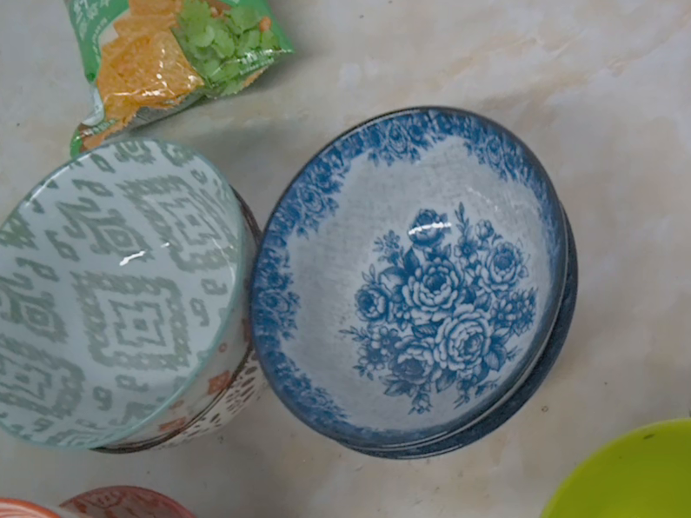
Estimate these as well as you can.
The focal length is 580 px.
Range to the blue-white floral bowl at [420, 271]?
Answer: 245 millimetres
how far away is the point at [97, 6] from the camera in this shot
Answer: 373 millimetres
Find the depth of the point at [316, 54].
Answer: 356 millimetres
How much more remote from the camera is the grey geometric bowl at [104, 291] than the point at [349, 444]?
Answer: 104 millimetres
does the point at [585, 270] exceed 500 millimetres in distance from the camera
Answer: no
